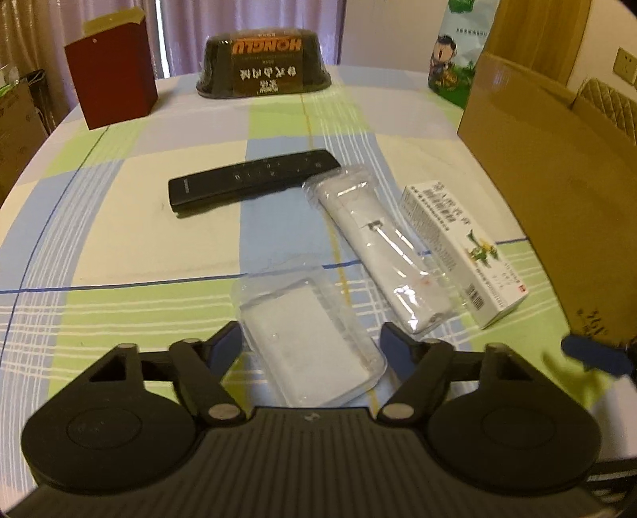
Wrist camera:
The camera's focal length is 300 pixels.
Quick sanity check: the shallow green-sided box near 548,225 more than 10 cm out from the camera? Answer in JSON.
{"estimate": null}
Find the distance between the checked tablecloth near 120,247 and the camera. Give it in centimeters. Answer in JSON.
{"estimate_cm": 20.5}
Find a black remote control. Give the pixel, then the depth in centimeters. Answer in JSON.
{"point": [253, 181], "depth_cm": 23.8}
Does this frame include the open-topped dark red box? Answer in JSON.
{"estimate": true}
